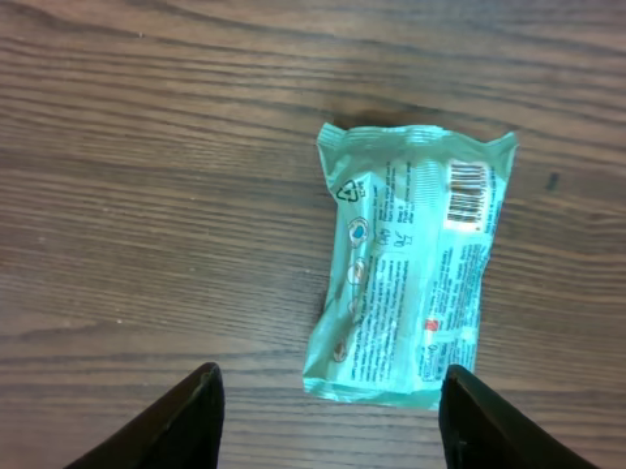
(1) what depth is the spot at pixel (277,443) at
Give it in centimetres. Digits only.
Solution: 25
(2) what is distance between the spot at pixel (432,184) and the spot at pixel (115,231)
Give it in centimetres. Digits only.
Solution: 16
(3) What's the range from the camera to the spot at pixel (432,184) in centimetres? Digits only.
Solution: 14
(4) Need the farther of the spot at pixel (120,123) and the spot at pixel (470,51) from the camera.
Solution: spot at pixel (120,123)
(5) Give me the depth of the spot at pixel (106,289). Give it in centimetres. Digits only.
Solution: 23
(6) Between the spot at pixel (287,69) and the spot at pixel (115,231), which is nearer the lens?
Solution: spot at pixel (287,69)
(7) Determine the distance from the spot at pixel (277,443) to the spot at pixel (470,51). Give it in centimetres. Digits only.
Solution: 23
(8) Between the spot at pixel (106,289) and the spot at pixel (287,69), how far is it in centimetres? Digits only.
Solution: 15
